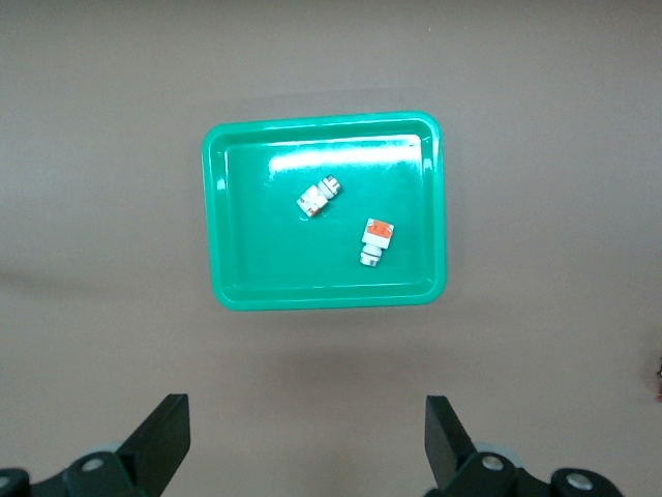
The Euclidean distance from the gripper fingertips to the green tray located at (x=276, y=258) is 43.9cm.
